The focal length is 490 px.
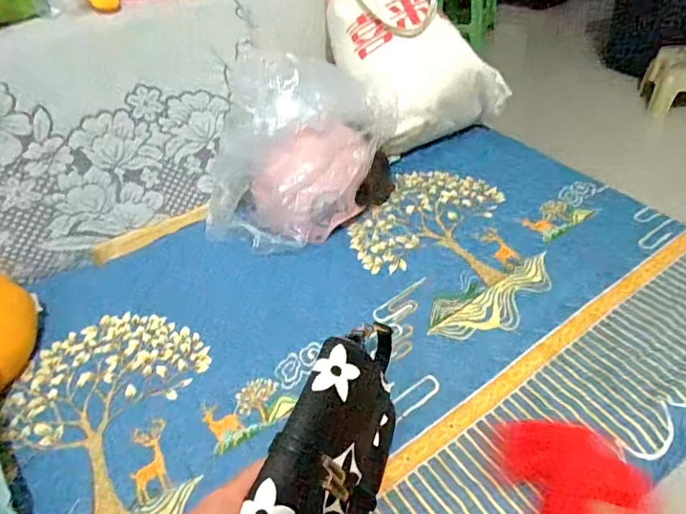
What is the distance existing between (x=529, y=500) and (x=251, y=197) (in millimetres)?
609

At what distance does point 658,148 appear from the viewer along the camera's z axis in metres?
2.10

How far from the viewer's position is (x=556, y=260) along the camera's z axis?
30.41 inches

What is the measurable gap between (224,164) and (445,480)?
592 mm

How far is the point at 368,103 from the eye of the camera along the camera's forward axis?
0.82m

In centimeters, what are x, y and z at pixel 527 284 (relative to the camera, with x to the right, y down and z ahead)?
(27.8, 4.2, 74.2)

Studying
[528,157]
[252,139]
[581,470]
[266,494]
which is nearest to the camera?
[266,494]

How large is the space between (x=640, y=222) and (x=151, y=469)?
0.82 metres

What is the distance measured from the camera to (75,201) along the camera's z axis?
836 mm

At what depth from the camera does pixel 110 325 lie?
0.75 metres

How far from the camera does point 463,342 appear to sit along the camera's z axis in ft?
2.23

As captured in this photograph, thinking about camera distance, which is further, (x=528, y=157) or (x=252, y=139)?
(x=528, y=157)

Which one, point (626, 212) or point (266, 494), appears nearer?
point (266, 494)

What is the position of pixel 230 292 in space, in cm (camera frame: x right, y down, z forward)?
(-17.8, 5.6, 78.0)

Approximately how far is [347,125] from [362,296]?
291 mm

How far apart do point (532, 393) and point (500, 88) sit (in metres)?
0.64

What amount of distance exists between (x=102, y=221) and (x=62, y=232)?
0.213 ft

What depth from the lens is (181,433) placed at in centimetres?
61.2

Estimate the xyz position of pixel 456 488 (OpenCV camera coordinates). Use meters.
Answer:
(0.123, 0.251, 0.535)

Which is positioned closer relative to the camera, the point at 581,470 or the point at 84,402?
the point at 581,470

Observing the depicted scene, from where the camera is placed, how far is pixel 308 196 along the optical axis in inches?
31.64

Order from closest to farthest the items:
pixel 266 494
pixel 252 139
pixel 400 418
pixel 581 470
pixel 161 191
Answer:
pixel 266 494 < pixel 581 470 < pixel 400 418 < pixel 252 139 < pixel 161 191

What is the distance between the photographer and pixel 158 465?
0.58 m
